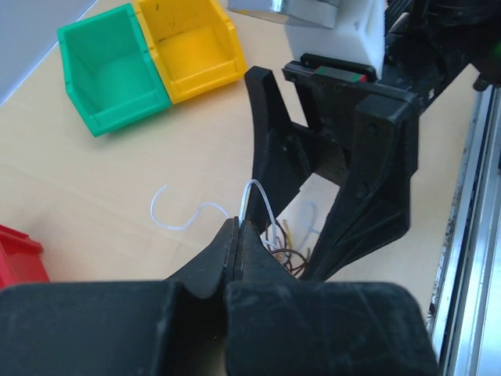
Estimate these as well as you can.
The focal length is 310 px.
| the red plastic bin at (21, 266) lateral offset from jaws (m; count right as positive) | -0.246 |
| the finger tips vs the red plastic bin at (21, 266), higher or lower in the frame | higher |
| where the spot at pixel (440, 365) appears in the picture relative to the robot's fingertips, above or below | below |
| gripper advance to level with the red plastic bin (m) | 0.064 |
